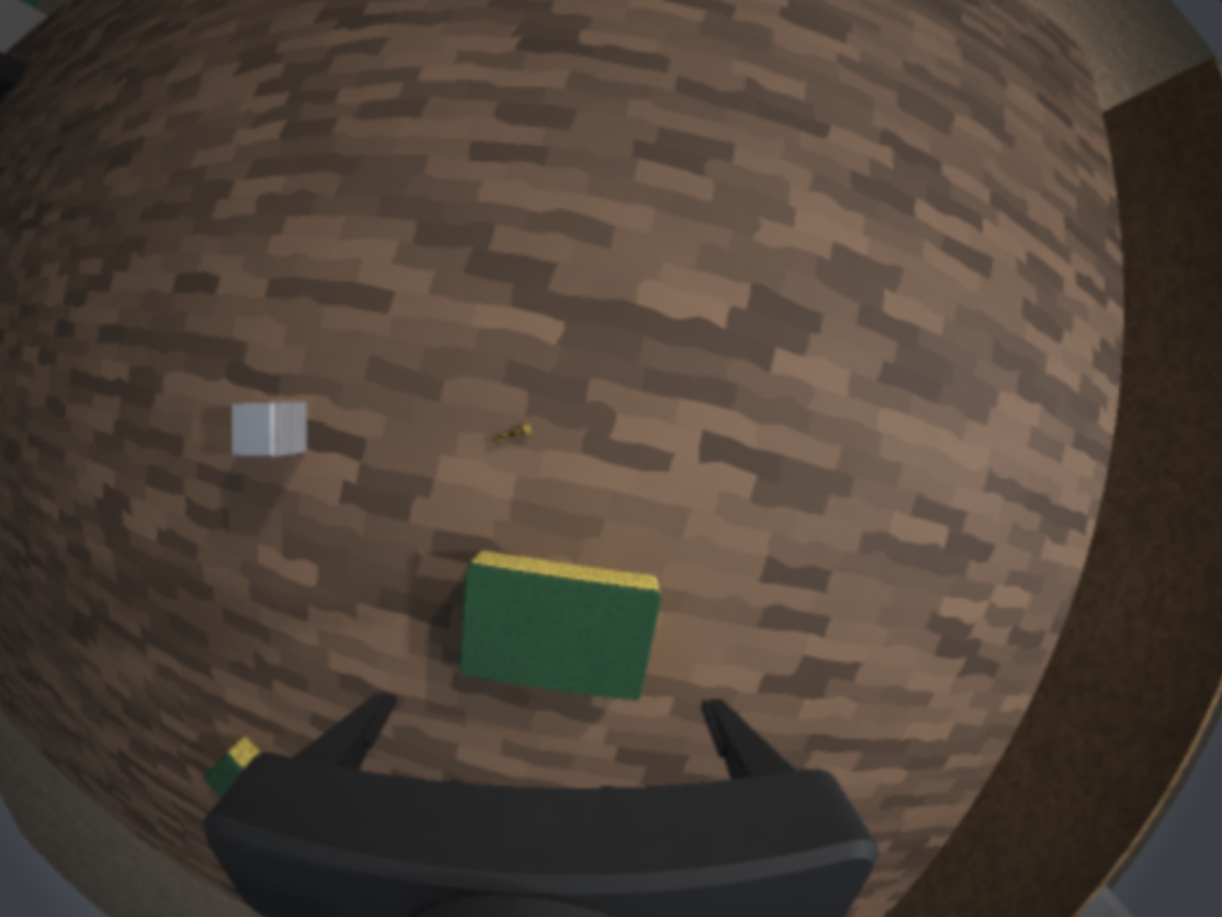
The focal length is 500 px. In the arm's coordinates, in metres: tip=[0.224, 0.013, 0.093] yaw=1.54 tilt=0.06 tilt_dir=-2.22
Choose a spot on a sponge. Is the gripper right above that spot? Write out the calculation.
Sponge: pixel (559, 625)
Going straight down, the gripper lands at: (564, 611)
Gap right in the image ~ -0.003 m
Gap up in the image ~ -0.007 m
Image right, in the arm's axes = (cos(yaw), sin(yaw)) = (cos(1.54), sin(1.54)) = (0.031, 1.000)
Image up, in the arm's axes = (-sin(yaw), cos(yaw)) = (-1.000, 0.031)
Move = gap right * image right + gap up * image up = -0.003 * (0.031, 1.000) + (-0.007) * (-1.000, 0.031) = (0.007, -0.003) m
New position = tip + move = (0.224, 0.013) + (0.007, -0.003) = (0.231, 0.010) m
Distance to move = sqrt(0.007**2 + (-0.003)**2) = 0.008 m
Lined up (within 0.02 m)? 0.008 < 0.02, so yes
